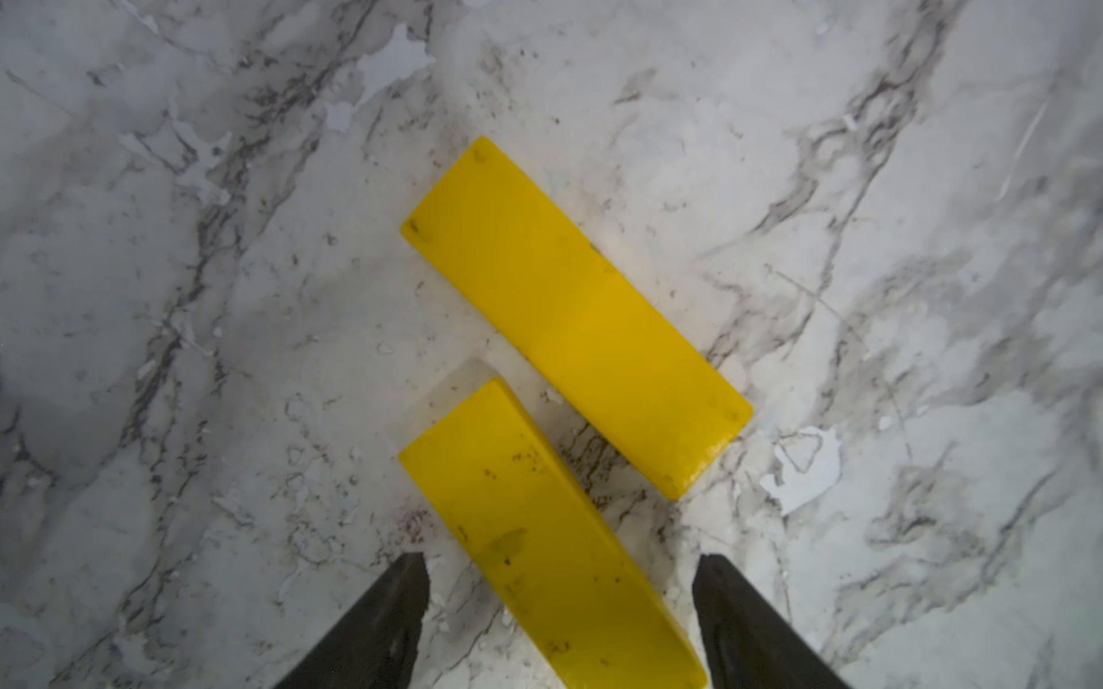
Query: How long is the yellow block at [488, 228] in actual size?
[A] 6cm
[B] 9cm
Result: B
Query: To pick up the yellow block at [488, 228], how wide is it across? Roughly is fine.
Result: 3cm
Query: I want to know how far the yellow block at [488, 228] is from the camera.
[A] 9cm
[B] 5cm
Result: A
